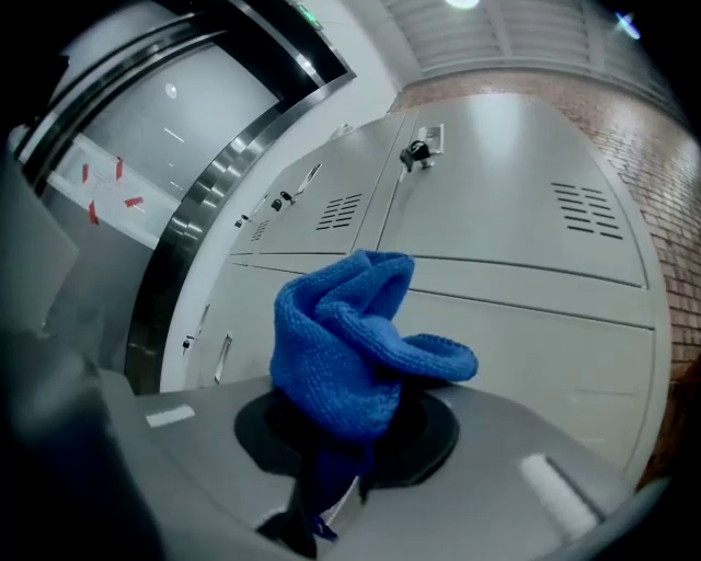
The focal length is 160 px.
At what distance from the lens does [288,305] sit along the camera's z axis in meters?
0.069

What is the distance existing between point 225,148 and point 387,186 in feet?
2.560

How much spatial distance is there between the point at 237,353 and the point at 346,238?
0.854ft

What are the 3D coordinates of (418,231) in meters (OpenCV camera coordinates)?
(0.063, -0.045, 0.147)

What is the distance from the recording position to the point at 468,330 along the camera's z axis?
3.72 inches

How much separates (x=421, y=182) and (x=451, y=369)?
7.64 inches

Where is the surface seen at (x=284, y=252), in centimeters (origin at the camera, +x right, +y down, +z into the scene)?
(-11.6, -4.7, 27.1)

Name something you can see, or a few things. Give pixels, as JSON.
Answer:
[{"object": "cloth", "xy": [351, 351]}]

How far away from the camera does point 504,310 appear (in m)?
0.085

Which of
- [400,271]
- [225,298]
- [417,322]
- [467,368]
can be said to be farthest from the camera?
[225,298]

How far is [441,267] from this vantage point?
12.2 centimetres

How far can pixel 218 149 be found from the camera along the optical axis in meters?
0.472

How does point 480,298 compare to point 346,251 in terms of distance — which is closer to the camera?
point 480,298

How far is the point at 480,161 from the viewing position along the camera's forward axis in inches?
5.38

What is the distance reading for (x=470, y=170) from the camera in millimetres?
140

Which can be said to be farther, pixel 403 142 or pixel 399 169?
pixel 403 142

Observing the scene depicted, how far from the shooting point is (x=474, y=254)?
0.363 feet

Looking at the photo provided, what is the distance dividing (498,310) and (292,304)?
0.410 feet
